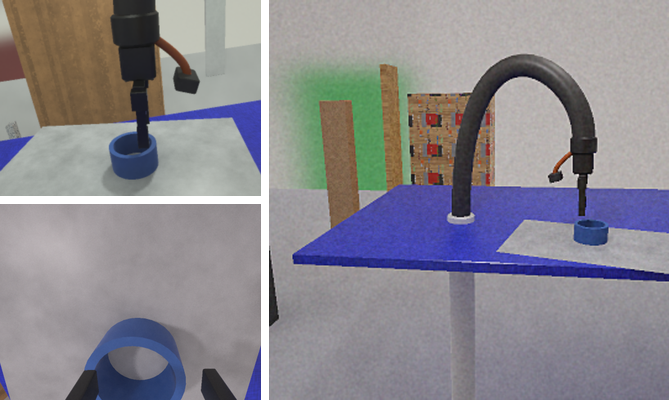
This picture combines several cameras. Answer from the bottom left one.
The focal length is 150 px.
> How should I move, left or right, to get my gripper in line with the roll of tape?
left
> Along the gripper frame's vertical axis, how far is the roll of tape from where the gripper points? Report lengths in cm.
6.3 cm down
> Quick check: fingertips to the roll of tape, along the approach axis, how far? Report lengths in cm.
5.8 cm
